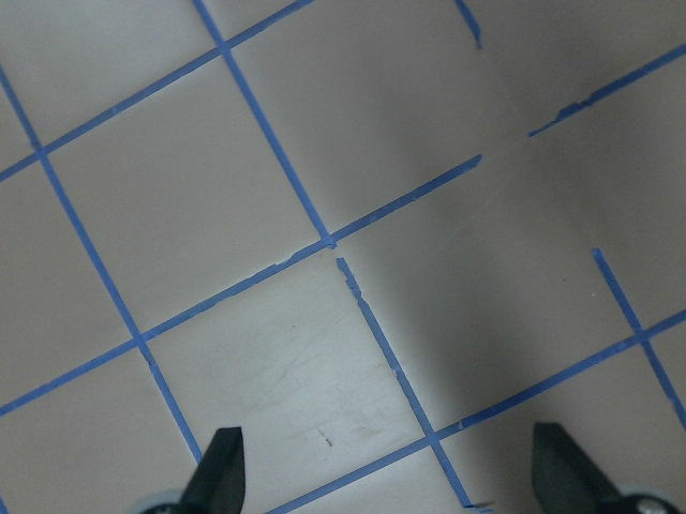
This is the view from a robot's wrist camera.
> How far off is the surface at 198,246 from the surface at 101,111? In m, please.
0.186
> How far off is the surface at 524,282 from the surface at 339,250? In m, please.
0.198
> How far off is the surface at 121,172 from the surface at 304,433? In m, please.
0.350
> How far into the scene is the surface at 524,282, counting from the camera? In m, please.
0.520
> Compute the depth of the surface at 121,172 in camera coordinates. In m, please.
0.550
